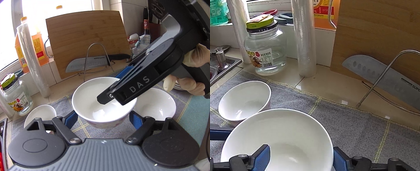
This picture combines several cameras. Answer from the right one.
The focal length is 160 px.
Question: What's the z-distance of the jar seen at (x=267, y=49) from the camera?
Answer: Around 39.4 centimetres.

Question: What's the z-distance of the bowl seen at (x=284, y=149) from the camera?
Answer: Around 15.9 centimetres.

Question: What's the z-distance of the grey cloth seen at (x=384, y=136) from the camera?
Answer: Around 27.8 centimetres.

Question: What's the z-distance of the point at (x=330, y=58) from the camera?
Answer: Around 44.3 centimetres.

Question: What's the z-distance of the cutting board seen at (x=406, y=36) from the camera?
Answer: Around 25.3 centimetres.

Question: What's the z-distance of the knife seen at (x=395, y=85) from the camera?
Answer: Around 28.0 centimetres.

